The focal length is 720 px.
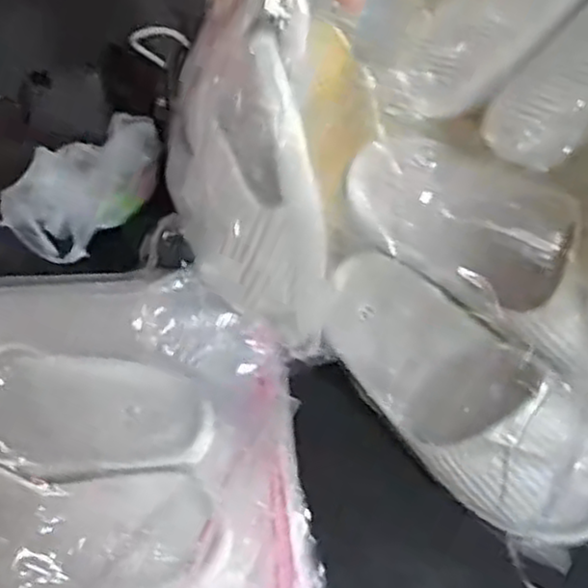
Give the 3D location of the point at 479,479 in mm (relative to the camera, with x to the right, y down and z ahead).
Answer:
(126, 128, 502)

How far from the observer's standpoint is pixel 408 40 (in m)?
0.588

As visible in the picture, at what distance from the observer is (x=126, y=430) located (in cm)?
49.1

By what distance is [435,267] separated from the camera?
20.05 inches

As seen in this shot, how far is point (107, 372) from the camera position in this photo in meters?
0.497

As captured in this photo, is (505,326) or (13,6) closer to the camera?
(505,326)

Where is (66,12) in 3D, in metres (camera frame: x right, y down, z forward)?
(-0.238, -0.289, 0.764)

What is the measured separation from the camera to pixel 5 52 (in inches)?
29.41

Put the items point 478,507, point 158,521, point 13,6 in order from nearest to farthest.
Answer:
point 158,521
point 478,507
point 13,6

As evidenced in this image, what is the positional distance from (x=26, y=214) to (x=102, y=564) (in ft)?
1.005

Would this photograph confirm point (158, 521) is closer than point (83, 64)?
Yes

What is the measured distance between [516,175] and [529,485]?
201 mm

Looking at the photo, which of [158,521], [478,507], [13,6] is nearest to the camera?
[158,521]

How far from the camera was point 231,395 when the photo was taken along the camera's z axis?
54.6 cm

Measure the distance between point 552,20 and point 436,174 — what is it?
126 mm

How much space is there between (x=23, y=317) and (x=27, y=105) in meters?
0.343

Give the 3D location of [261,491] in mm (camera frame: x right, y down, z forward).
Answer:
(-22, 137, 490)

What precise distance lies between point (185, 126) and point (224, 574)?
0.335m

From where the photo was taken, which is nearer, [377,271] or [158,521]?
[158,521]

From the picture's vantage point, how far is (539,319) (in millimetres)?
481

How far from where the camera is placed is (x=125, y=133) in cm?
64.1

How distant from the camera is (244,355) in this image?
0.557m

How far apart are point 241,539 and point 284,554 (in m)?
0.031
